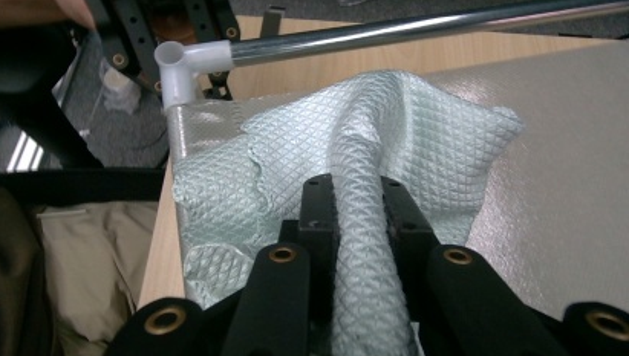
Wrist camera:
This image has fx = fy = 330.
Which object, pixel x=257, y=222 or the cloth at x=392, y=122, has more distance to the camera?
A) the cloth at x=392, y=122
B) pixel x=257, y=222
A)
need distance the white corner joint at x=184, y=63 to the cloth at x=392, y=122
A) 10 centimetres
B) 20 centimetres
A)
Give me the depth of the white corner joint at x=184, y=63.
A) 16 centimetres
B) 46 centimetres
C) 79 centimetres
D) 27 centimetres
A)
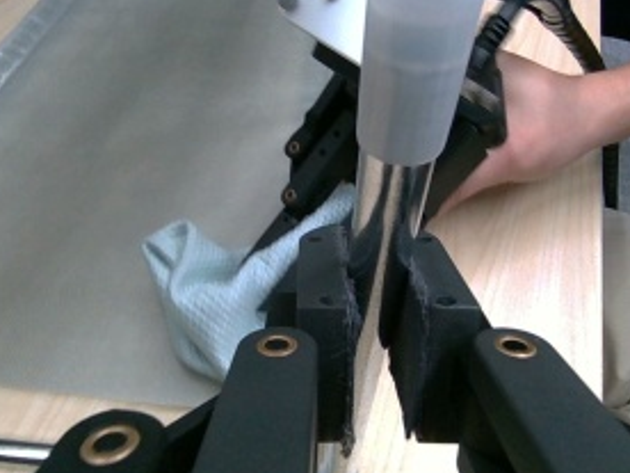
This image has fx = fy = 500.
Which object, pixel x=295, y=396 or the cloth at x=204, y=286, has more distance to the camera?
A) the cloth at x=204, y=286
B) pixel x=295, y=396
A)
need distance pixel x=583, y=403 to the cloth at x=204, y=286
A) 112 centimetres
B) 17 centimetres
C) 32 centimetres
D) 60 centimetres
B)
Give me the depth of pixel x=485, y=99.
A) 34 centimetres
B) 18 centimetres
B)
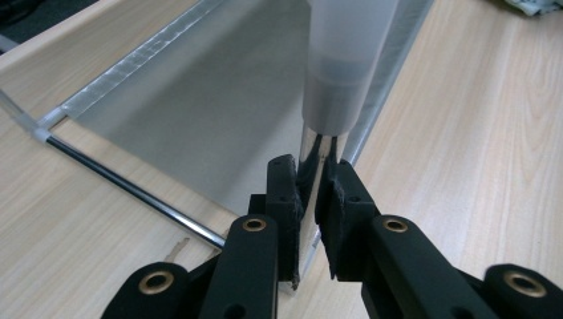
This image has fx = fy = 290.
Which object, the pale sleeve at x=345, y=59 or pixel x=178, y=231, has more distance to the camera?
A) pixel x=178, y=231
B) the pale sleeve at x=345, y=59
A)
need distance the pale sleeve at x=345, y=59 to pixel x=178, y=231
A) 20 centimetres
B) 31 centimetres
A)
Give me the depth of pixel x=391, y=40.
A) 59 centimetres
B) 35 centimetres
B)
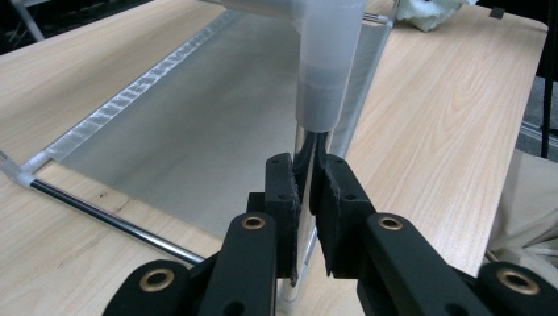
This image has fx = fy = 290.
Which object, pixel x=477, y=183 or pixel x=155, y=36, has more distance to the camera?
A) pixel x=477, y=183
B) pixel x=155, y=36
B)
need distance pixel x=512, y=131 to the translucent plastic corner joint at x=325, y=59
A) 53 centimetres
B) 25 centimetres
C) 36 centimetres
C)
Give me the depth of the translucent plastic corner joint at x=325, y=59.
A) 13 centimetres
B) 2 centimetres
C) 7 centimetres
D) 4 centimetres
C)
